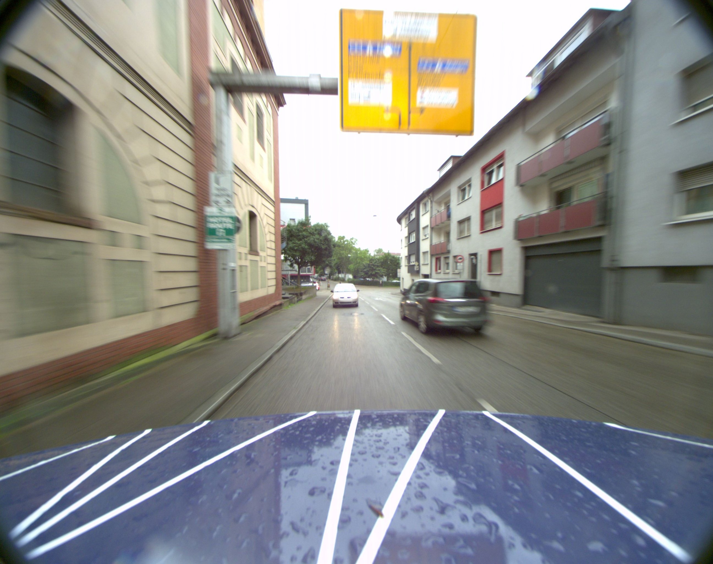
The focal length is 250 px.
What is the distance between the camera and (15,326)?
2.86 metres

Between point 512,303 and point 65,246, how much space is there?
16.4 m

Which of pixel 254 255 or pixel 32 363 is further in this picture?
pixel 254 255

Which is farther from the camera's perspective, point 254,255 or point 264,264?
point 264,264

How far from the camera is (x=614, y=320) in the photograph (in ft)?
27.9

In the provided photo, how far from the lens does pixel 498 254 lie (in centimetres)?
1532

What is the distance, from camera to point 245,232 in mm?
9253

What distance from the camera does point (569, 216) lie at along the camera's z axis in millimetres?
9893

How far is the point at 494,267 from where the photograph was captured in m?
15.7

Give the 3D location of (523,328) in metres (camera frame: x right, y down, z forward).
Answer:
(5.87, 1.57, 8.91)

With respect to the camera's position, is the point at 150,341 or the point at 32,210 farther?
the point at 150,341

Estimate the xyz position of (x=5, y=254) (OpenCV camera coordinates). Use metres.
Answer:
(-3.87, -0.34, 2.75)

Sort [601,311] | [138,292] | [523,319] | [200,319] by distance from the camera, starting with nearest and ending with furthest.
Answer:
[138,292] → [200,319] → [601,311] → [523,319]

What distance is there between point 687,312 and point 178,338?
12930 mm

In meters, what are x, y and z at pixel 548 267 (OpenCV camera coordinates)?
(8.96, -0.81, 11.74)

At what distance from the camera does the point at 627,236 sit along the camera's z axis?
812 centimetres

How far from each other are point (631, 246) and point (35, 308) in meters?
13.7

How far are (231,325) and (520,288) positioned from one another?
537 inches

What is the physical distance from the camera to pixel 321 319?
11.9 m

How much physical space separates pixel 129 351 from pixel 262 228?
7707 millimetres

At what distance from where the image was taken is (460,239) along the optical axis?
19.6m

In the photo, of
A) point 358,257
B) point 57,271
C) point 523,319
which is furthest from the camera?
point 358,257

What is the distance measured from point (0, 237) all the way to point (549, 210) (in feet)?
54.2
